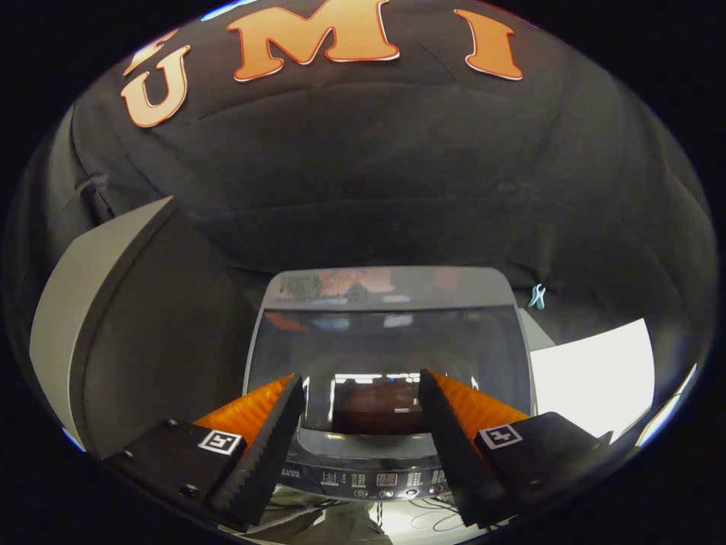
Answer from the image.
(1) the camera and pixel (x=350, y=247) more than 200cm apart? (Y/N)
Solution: N
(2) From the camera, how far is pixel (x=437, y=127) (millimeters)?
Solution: 481mm
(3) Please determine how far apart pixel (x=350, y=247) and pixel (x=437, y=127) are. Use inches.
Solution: 19.6in
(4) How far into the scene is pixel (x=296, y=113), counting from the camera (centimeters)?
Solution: 44.6cm
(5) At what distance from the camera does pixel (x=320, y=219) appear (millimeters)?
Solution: 704mm
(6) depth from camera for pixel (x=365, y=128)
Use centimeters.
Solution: 49.0cm
